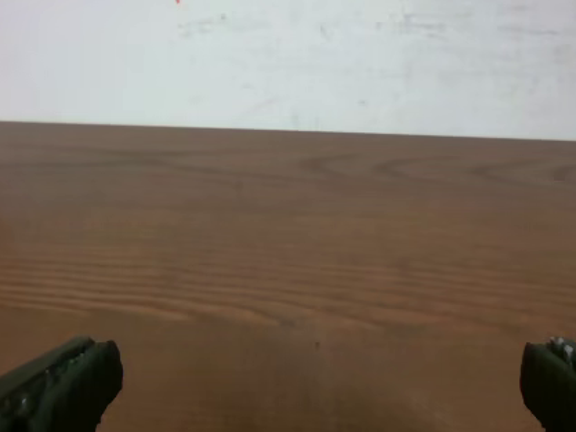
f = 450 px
The spot at (126, 159) has a depth from the camera of 55.6 centimeters.
The estimated depth of the spot at (142, 167) from the camera is 53.8 centimeters.
The spot at (510, 216) lies at roughly 43.4 centimeters from the camera.
Between the spot at (113, 116) and the spot at (239, 378), the one that lies farther from the camera is the spot at (113, 116).
Of the spot at (415, 407) and the spot at (452, 89), the one sitting further away is the spot at (452, 89).
The distance from the spot at (113, 116) to the spot at (415, 407) is 55.1 centimeters.
